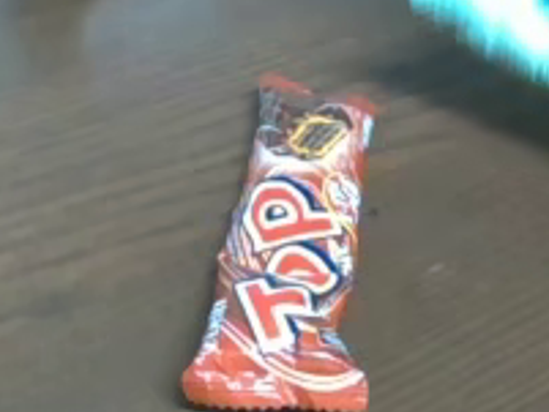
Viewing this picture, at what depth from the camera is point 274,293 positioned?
278 millimetres

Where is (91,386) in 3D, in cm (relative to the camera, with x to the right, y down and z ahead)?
(-5.8, 5.7, 27.5)

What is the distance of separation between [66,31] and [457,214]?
210 millimetres

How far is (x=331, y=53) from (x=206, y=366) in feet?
0.675

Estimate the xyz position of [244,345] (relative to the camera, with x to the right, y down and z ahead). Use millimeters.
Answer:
(-9, 42, 262)

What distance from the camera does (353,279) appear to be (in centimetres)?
31.1

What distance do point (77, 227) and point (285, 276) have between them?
0.294 ft

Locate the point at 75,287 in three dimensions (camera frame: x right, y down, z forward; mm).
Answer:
(-69, 29, 307)

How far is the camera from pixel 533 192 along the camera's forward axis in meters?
0.349

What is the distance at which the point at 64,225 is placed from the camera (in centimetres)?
33.0

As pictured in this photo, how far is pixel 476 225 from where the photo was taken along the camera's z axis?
33.4 cm

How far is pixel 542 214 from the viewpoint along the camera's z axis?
340 millimetres

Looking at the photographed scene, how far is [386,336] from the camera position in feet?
0.957

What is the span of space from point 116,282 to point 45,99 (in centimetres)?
11.7

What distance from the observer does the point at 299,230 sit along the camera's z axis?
300mm

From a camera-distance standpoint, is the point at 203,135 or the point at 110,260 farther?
the point at 203,135

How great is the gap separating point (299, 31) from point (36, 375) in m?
0.226

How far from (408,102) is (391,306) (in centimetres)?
12.1

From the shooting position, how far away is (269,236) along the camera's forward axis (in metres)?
0.299

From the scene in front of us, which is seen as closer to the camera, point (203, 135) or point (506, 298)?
point (506, 298)
